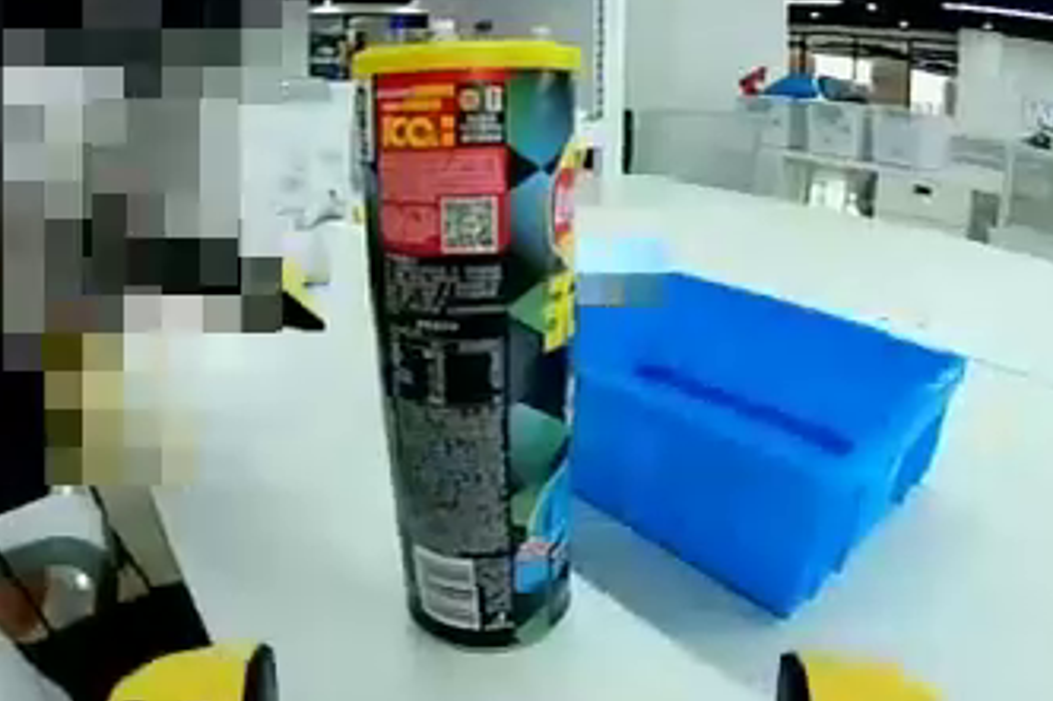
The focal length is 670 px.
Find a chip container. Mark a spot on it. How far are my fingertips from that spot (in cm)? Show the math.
Where the fingertips would meet: pixel (597, 610), depth ≈ 12.8 cm
Chip container: pixel (474, 344), depth ≈ 18.8 cm
Forward = object depth - fingertip depth = 18.8 - 12.8 = 6.0 cm
Right of the fingertips ≈ -3.0 cm
Down from the fingertips ≈ -5.3 cm
Total distance = √(forward² + right² + down²) = √(6.0² + (-3.0)² + (-5.3)²) = 8.5 cm
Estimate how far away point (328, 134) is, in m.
1.144
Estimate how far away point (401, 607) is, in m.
0.256
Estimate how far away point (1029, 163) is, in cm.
183.4
